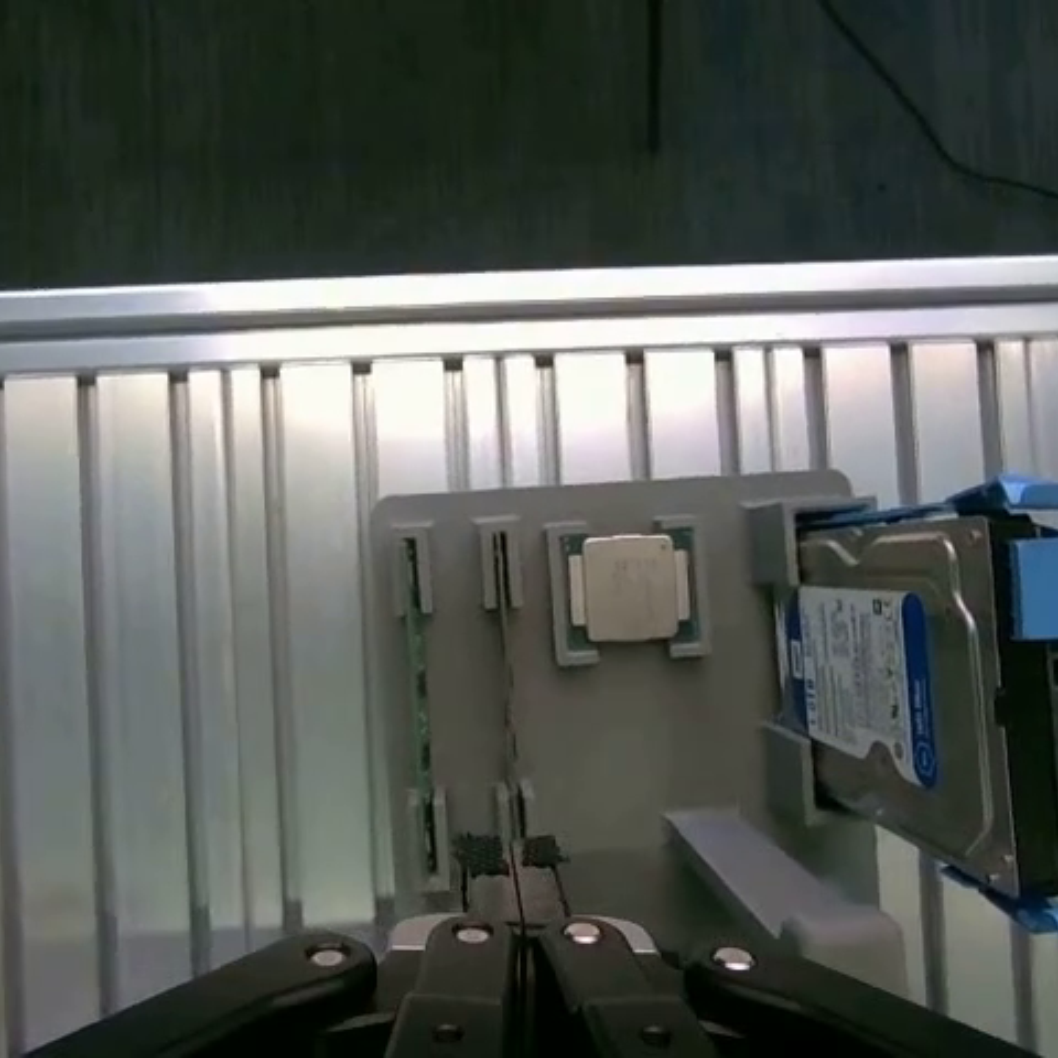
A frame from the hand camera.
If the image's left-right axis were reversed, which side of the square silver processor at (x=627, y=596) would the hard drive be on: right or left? left
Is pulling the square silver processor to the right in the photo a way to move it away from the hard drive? no
